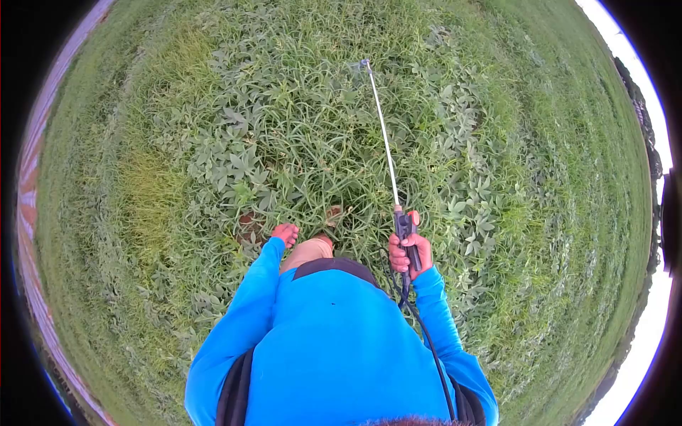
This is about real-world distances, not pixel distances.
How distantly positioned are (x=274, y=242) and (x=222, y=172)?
620mm

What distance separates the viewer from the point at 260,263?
0.536 metres

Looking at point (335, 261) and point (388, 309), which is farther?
point (335, 261)

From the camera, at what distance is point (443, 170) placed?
1047 mm

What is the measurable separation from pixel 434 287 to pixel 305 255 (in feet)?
1.254

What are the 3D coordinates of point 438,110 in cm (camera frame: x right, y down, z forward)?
(52.0, -62.6, 102.3)

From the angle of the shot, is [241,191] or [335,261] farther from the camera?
[241,191]

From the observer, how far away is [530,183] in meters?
1.298

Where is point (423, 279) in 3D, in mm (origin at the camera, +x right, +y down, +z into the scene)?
(178, 130, 463)

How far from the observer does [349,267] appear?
0.564 metres

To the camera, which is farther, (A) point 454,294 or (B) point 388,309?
(A) point 454,294

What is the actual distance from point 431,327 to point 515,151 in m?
1.432

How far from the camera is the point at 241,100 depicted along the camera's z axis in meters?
0.927

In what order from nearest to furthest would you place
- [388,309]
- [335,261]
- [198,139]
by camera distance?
[388,309], [335,261], [198,139]

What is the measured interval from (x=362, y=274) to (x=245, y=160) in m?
0.785

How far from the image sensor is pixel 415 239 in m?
0.444

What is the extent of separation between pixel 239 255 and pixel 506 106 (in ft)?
6.368

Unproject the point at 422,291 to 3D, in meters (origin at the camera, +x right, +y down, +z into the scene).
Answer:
(0.174, 0.156, 0.459)

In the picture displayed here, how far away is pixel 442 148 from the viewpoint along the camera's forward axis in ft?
3.503

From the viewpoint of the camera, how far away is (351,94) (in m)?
1.000

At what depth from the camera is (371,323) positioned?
29.9 centimetres

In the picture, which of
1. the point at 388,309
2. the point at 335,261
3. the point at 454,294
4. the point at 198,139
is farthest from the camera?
the point at 454,294

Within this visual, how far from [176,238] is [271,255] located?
856 mm
